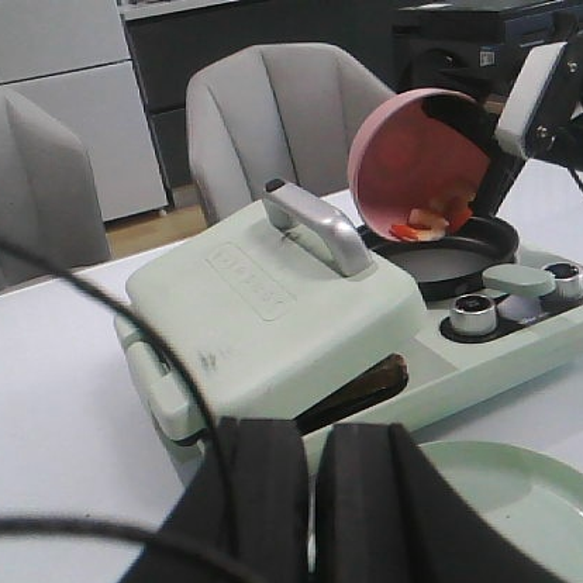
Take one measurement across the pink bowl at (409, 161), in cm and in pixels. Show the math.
Real size ≈ 9.9 cm
Edge pixels: (385, 103), (441, 199)
Size in pixels = √((441 - 385)² + (199 - 103)²) = 111 px
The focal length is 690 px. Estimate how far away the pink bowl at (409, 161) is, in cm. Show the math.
Distance from the camera = focal length × real size / size in pixels = 690 × 9.9 / 111 = 61.5 cm
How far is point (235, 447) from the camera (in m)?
0.106
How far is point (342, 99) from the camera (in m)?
1.459
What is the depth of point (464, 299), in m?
0.524
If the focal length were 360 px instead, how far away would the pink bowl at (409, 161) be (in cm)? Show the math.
Distance from the camera = focal length × real size / size in pixels = 360 × 9.9 / 111 = 32.1 cm
